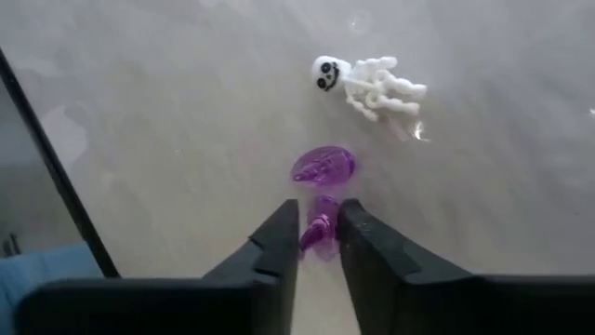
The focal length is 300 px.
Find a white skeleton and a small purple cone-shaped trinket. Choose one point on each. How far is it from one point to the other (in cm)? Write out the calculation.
White skeleton: at (366, 80), depth ≈ 8.8 cm
Small purple cone-shaped trinket: at (325, 167), depth ≈ 10.3 cm
Gap in the image plane ≈ 2.7 cm
Depth gap = 10.3 - 8.8 = 1.5 cm
Total distance = √(gap in the image plane² + depth gap²) = √(2.7² + 1.5²) = 3.1 cm
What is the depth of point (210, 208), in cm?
13.5
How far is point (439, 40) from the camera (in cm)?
8.5
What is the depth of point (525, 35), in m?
0.08
